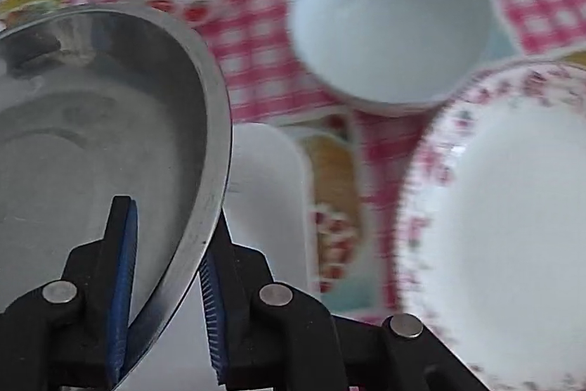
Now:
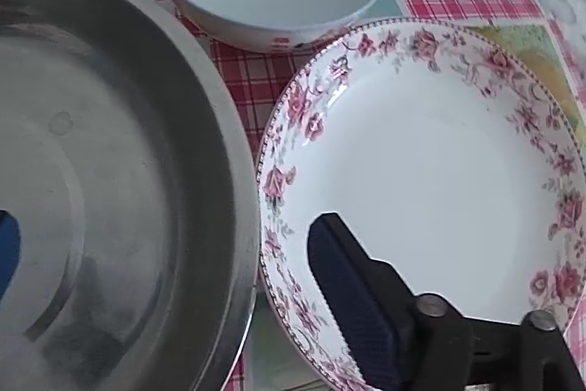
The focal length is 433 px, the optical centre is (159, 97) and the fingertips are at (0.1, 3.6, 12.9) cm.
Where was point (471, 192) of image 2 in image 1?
[582, 215]
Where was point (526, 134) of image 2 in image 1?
out of view
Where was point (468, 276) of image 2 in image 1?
[577, 293]
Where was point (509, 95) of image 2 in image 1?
out of view
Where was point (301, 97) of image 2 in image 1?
[432, 152]
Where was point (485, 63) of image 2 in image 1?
out of view
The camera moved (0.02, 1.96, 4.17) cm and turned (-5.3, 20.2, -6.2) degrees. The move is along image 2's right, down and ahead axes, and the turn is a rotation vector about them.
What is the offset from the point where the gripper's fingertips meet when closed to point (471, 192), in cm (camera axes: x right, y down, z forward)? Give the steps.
In image 1: (582, 215)
Lens distortion: too large to triangulate
Depth by eye: about 16.7 cm
Right of the camera: about 15.2 cm
Down from the camera: about 4.6 cm
From the fingertips = (right, down, depth) - fingertips = (15.2, 4.6, 16.7) - (0.1, 3.6, 12.9) = (15.1, 1.0, 3.8) cm
Would closing now pinch that exact spot? no
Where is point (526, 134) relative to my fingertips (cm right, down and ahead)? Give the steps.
In image 1: out of view, so can't triangulate
Depth by eye: about 16.8 cm
Right of the camera: about 19.6 cm
Down from the camera: about 2.0 cm
From the fingertips = (right, down, depth) - fingertips = (19.6, 2.0, 16.8) - (0.1, 3.6, 12.9) = (19.5, -1.6, 3.9) cm
Would closing now pinch that exact spot? no
